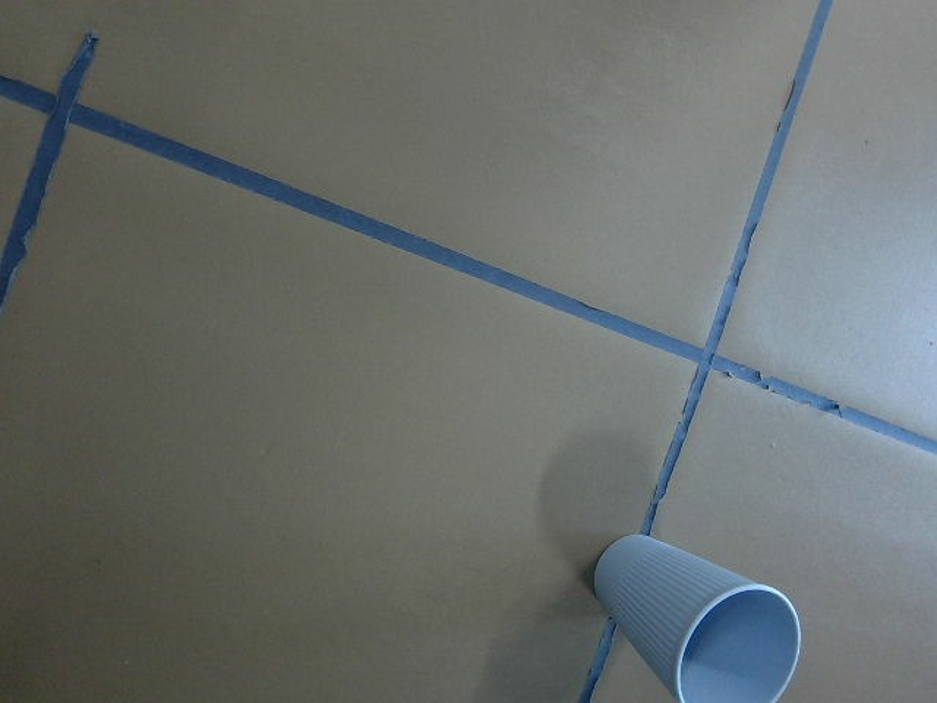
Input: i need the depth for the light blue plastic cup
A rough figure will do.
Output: I'd estimate 43 cm.
